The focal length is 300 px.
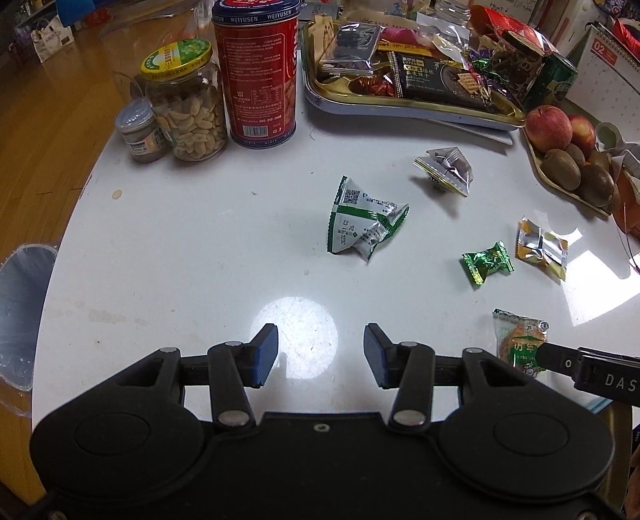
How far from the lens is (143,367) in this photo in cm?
7.8

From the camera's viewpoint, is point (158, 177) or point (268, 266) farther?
point (158, 177)

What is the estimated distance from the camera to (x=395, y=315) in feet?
0.78

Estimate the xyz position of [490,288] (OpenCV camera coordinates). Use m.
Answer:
(0.162, 0.026, 0.255)

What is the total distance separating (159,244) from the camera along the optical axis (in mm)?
248

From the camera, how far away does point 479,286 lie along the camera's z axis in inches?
10.03

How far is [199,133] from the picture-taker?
0.25 m

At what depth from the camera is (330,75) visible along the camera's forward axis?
0.28 meters

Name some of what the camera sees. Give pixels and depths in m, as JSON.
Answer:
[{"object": "small jar", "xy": [140, 130], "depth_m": 0.245}, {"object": "dark sweet", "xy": [444, 170], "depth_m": 0.268}, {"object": "biscuit packet", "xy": [518, 340], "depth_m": 0.212}, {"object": "green candy", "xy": [488, 262], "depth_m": 0.249}, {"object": "yellow-silver packet", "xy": [542, 248], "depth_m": 0.261}, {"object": "crumpled green-and-white packet", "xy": [364, 222], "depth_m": 0.237}]

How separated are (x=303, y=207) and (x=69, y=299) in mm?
257

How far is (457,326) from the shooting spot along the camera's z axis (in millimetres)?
237

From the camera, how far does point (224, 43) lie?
19.0 centimetres

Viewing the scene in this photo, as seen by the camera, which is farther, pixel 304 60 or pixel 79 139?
pixel 79 139

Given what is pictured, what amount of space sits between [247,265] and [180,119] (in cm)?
14.9

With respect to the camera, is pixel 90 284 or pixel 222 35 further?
pixel 90 284

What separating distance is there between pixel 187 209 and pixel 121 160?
0.14 m

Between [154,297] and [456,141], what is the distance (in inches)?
15.21

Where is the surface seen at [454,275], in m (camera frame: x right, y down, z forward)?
(0.122, 0.013, 0.258)
